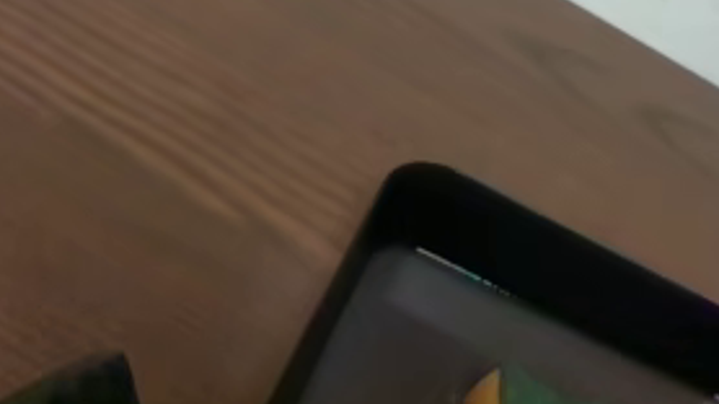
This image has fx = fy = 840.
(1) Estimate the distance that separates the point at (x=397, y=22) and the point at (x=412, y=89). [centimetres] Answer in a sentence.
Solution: The Euclidean distance from the point at (x=397, y=22) to the point at (x=412, y=89) measures 6.2 centimetres.
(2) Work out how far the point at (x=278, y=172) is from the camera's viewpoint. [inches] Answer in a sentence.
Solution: In camera coordinates, the point at (x=278, y=172) has a depth of 14.3 inches.
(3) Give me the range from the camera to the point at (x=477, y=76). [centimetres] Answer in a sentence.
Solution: The z-distance from the camera to the point at (x=477, y=76) is 47.2 centimetres.
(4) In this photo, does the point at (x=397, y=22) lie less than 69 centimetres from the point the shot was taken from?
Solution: yes
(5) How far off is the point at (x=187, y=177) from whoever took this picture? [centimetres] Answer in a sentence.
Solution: Relative to the camera, the point at (x=187, y=177) sits at a depth of 34.4 centimetres.
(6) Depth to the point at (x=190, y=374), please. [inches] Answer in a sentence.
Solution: Seen from the camera, the point at (x=190, y=374) lies at a depth of 11.2 inches.
